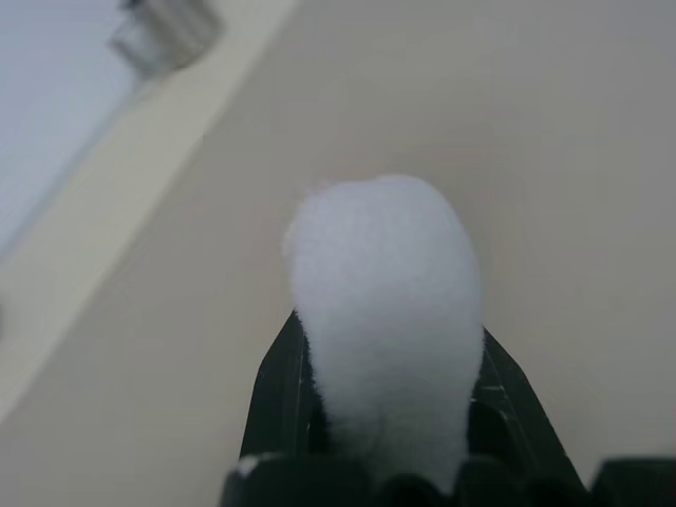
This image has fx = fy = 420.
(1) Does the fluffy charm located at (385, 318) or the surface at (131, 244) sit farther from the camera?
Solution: The surface at (131, 244).
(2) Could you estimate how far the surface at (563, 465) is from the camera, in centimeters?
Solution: 6.0 centimeters.
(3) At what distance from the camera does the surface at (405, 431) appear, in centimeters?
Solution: 6.2 centimeters.
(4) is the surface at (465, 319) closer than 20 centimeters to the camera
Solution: Yep.
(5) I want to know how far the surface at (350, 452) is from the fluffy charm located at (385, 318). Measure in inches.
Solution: 0.8 inches.
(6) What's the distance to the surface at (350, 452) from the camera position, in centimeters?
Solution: 6.2 centimeters.
